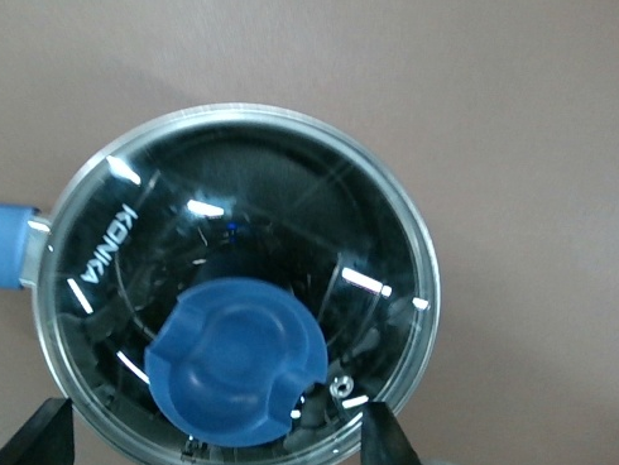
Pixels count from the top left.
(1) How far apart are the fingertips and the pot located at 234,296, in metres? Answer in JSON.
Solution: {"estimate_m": 0.039}
